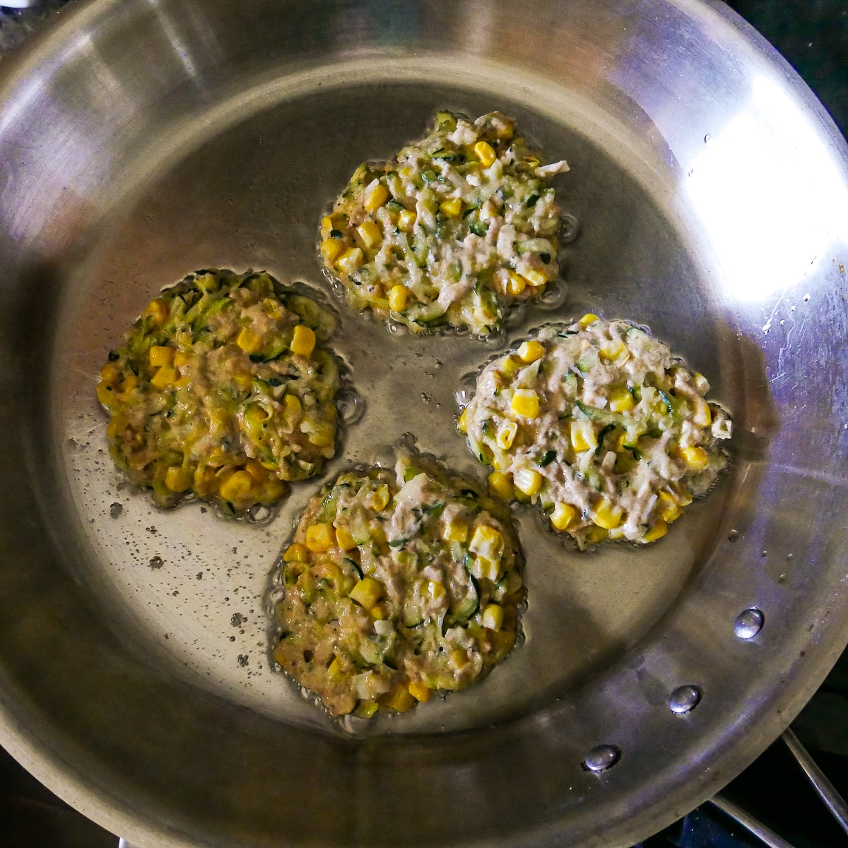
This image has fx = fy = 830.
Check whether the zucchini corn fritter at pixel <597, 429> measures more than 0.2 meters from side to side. nope
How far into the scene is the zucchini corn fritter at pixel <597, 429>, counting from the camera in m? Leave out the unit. 0.270
